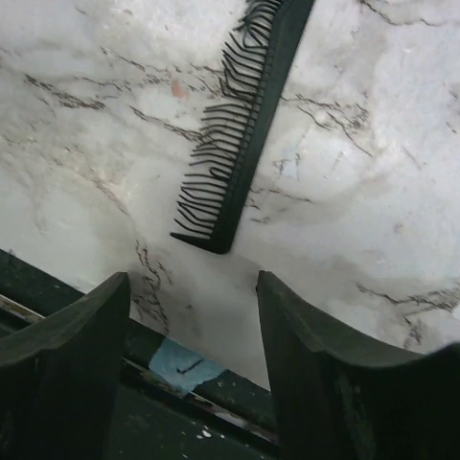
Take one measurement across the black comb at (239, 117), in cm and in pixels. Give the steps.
True size: about 2.4 cm
Endpoints: (208, 107), (269, 128)
Size in the image = sqrt((269 - 208)^2 + (128 - 107)^2) = 65 px
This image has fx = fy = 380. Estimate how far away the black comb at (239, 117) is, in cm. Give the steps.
Depth = focal length * true size / size in the image = 380 * 2.4 / 65 = 14.0 cm
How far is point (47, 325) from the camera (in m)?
0.09
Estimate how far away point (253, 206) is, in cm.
14.6
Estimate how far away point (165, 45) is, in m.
0.13
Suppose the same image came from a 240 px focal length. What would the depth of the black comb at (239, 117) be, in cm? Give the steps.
Depth = focal length * true size / size in the image = 240 * 2.4 / 65 = 8.9 cm
